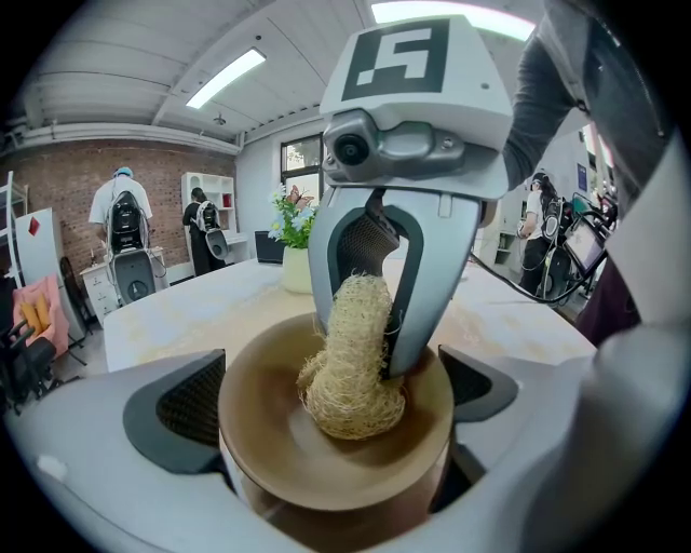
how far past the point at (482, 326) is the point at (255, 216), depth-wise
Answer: Around 295.4 centimetres, I think.
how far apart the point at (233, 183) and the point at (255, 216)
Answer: That's roughly 97.0 centimetres.
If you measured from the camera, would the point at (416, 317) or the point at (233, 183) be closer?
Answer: That would be the point at (416, 317).
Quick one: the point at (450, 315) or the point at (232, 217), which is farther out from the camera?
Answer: Farther: the point at (232, 217)
